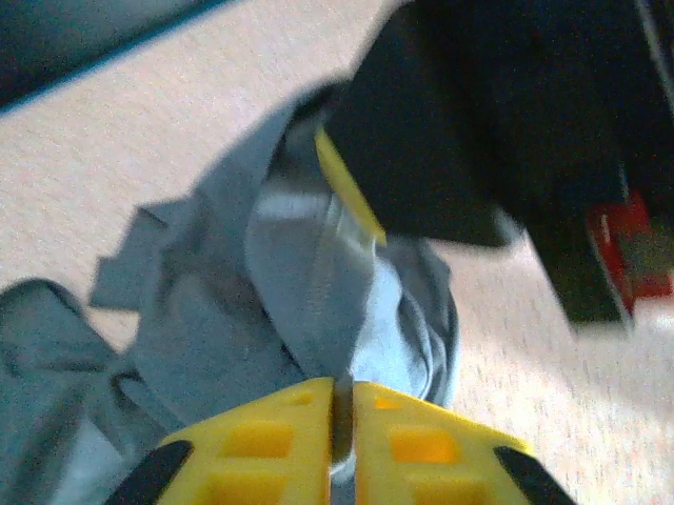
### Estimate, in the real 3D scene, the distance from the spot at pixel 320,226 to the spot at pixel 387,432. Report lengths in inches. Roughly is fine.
Roughly 3in.

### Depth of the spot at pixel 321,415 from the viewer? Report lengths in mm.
Roughly 73mm.

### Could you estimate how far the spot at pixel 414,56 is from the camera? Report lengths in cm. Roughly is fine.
Roughly 8cm.

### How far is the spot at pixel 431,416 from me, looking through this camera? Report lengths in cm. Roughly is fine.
Roughly 7cm.

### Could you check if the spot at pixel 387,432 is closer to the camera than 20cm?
Yes.

